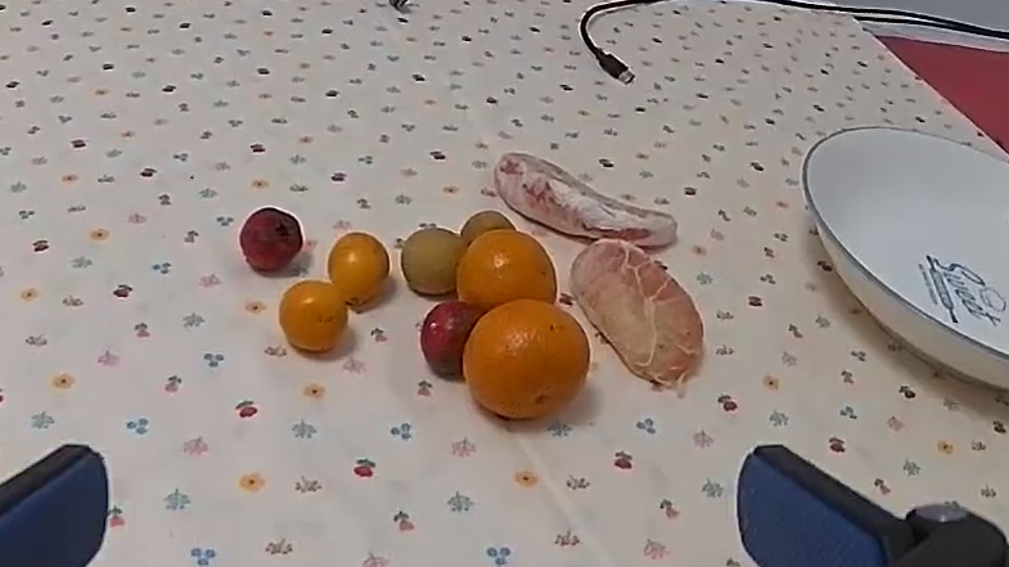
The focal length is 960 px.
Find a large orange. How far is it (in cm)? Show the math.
Location: (527, 351)
Edge pixels: (463, 358), (589, 358)
Size in the image = 589 - 463 = 126 px
Real size ≈ 4.2 cm
Distance from the camera = focal length · real size / size in the image = 960 · 4.2 / 126 = 32.0 cm
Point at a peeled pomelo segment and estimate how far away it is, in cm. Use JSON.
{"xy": [620, 287], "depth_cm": 37.5}
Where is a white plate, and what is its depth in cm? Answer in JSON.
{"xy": [963, 252], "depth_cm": 44.9}
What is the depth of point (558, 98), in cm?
54.4
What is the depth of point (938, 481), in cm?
32.1
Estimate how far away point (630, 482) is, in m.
0.310
